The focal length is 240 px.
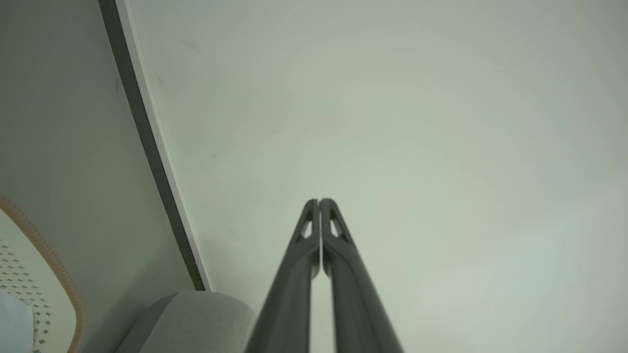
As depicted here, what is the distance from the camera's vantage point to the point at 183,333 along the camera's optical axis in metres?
0.554

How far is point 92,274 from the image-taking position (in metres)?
0.508

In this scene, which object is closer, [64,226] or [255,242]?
[64,226]

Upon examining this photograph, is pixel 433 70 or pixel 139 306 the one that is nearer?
pixel 433 70

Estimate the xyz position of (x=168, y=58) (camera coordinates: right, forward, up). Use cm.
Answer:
(-34.2, 54.7, 30.4)

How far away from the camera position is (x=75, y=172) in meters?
0.467

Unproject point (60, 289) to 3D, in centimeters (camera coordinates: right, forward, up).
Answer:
(-36.3, 31.9, -14.8)

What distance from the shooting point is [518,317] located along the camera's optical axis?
95.1 centimetres

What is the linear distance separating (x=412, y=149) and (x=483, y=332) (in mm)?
960

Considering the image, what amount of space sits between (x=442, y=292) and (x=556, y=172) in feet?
1.811

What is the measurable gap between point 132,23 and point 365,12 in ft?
1.692

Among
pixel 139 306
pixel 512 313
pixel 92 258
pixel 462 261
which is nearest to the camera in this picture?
pixel 92 258

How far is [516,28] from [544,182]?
1.409 feet

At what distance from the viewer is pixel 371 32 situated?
0.510 m

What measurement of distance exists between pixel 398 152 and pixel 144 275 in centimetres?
79.7

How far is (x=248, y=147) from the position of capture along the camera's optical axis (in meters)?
0.650

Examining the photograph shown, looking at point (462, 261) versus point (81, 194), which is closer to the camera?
point (81, 194)

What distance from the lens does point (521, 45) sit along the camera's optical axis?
0.502 m

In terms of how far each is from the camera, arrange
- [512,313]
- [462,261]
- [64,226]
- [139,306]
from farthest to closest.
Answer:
[512,313], [462,261], [139,306], [64,226]

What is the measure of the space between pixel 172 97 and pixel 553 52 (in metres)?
0.900

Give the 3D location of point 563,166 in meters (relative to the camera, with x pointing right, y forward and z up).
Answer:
(0.687, 0.624, 0.056)

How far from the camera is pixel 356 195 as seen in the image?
71.3cm

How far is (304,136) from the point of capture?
2.069 ft
